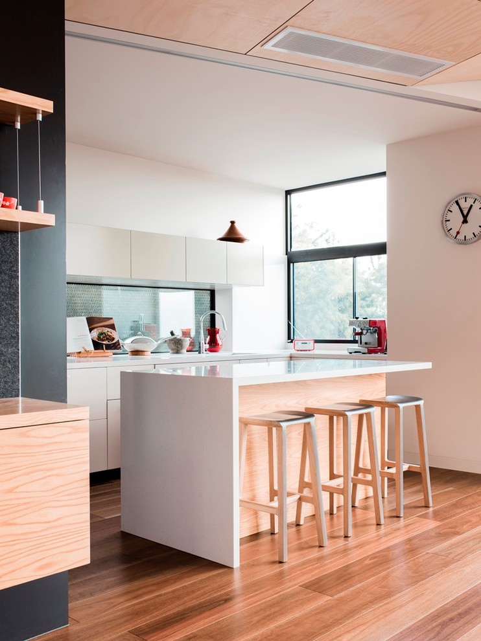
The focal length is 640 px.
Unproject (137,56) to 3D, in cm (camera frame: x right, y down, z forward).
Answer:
(-55, -143, 346)

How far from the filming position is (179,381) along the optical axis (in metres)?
3.14

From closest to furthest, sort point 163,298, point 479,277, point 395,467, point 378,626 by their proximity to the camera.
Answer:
1. point 378,626
2. point 395,467
3. point 479,277
4. point 163,298

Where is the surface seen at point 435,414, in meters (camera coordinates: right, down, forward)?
(1.52, 0.73, 4.99)

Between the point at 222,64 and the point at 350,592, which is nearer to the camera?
the point at 350,592

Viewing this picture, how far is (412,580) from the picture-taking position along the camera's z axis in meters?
2.72

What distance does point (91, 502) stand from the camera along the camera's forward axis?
411cm

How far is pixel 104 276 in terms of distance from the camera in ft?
16.3

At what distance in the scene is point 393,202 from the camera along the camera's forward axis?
530 cm

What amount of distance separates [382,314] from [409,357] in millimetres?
812

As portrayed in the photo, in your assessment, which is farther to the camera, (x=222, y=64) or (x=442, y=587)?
(x=222, y=64)

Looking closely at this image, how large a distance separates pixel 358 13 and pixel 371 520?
2.66m

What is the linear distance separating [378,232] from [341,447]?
2565 mm

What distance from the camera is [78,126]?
4668mm

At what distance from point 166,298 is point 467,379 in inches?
108

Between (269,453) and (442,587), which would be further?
(269,453)

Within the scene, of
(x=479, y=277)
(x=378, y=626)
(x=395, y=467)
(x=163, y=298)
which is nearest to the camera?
(x=378, y=626)

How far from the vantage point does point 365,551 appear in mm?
3113

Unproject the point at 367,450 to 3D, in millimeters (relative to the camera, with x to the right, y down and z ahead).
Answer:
(854, 871, 4297)

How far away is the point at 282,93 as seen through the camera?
402 centimetres

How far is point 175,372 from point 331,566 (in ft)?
3.91

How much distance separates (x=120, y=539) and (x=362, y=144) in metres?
3.52

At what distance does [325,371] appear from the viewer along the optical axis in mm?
3281
